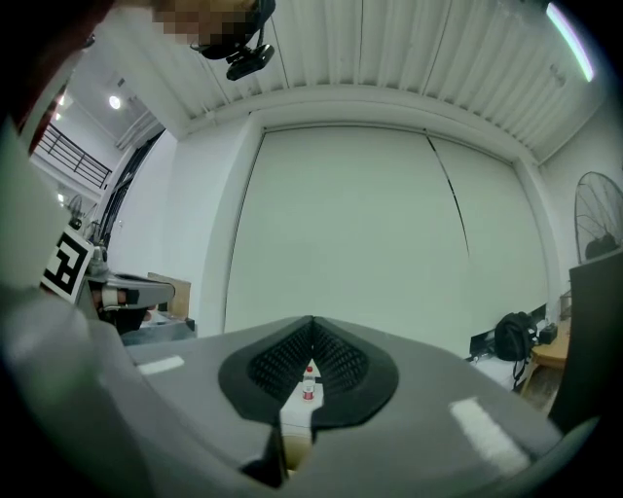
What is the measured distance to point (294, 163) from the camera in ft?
3.635

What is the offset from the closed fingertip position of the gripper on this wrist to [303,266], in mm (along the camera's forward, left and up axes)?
(767, 63, -75)

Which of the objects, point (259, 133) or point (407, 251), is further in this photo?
point (259, 133)

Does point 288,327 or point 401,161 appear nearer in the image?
point 288,327

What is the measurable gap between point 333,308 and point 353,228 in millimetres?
504

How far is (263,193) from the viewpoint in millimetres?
1057

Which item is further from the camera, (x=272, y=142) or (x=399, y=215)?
(x=272, y=142)

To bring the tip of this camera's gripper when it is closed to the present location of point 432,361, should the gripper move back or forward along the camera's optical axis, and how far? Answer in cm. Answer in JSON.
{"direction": "back", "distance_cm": 6.1}

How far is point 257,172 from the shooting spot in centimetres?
112.9

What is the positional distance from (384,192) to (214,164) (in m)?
1.349

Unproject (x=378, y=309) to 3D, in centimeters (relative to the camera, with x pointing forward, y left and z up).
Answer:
(76.1, -36.1, -36.6)

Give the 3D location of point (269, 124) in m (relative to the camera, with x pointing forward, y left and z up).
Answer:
(1.239, 0.477, 1.274)

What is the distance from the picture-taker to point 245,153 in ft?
3.461

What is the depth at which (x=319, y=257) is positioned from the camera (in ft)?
2.884

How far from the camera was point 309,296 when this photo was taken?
2.704ft

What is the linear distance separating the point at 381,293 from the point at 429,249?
44.4 centimetres

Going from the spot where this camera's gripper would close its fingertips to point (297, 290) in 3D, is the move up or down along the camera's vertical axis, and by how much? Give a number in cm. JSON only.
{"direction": "down", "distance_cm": 21.0}

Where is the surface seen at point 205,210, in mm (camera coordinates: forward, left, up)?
(840, 731, 236)

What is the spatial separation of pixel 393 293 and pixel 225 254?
1.095 meters

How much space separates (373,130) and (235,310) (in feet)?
6.260

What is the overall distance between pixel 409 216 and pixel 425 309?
61.1cm

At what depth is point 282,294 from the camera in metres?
0.841

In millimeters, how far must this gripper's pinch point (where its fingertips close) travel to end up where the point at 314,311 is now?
763

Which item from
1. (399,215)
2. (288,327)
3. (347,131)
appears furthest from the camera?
(347,131)

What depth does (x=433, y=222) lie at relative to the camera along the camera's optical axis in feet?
2.819

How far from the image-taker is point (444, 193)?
0.909 metres

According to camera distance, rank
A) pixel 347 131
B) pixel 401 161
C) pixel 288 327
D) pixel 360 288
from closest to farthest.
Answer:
pixel 288 327, pixel 360 288, pixel 401 161, pixel 347 131
